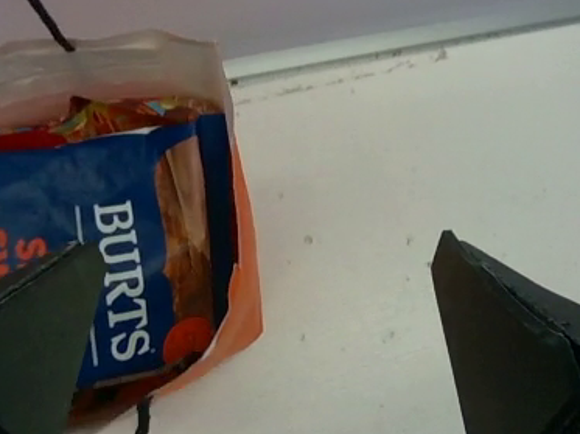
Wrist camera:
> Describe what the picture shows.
An open bag holding a blue Burts packet and other colourful packaging sits on a marked white surface, with dark gripper fingers at the left and right edges.
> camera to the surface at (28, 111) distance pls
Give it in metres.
0.296 m
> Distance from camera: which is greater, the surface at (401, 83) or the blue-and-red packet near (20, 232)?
the surface at (401, 83)
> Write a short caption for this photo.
Burts packet in an open bag
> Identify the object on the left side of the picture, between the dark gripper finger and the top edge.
It is an open bag with a blue Burts snack packet inside it.
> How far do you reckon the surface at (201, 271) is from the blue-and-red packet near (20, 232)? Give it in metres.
0.087 m
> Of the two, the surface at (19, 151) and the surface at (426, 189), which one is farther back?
the surface at (426, 189)
